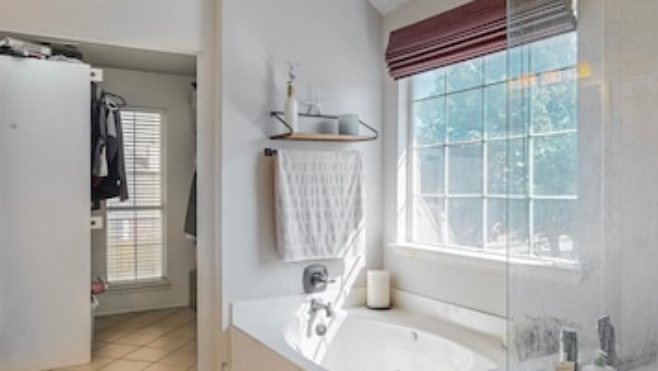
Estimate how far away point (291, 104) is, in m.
3.071
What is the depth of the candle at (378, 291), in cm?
343.0
